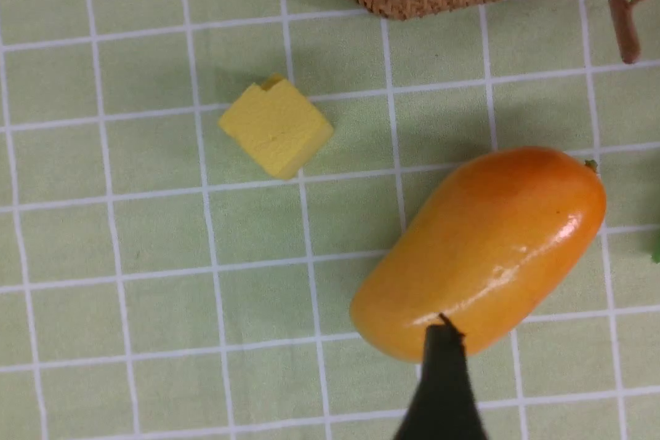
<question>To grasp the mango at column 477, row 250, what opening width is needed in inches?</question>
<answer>2.5 in</answer>
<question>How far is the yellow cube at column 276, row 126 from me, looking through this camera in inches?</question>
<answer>9.5 in</answer>
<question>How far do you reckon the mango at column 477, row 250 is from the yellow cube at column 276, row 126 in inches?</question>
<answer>4.0 in</answer>
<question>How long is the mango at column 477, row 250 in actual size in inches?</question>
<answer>4.3 in</answer>
